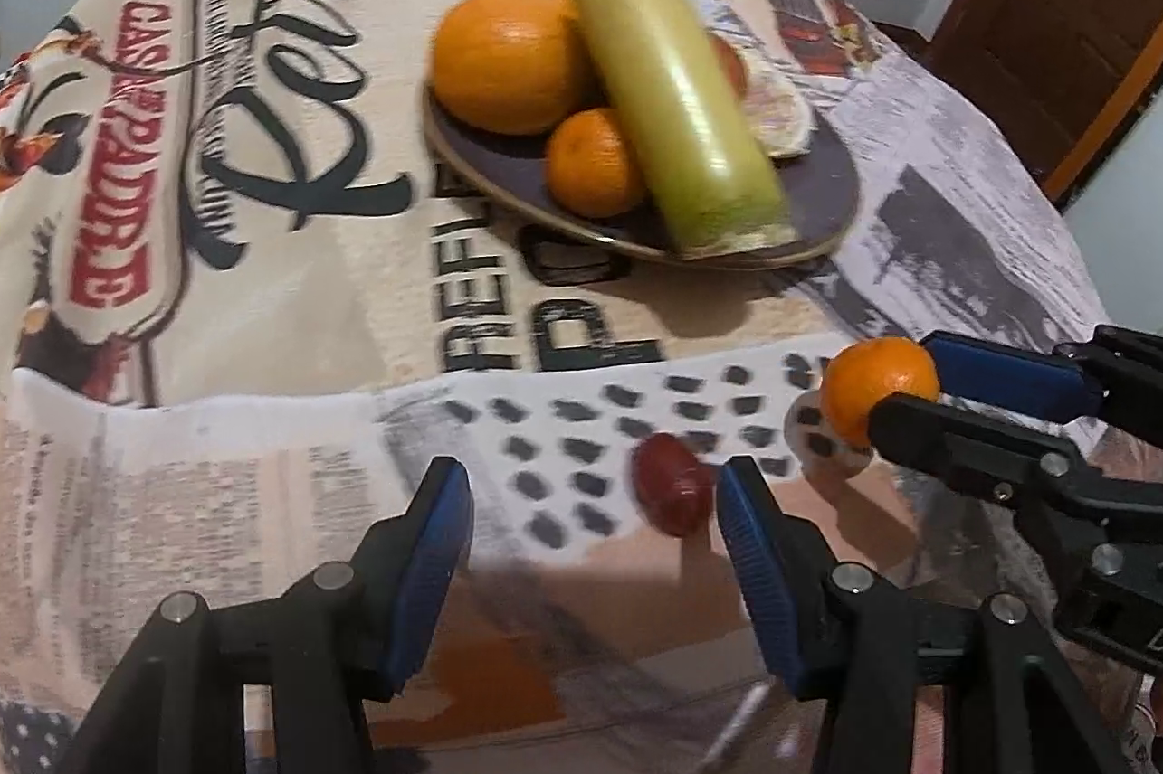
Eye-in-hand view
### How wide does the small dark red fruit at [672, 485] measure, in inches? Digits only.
0.8

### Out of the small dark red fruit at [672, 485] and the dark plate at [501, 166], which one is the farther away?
dark plate

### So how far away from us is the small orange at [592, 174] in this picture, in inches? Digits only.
6.7

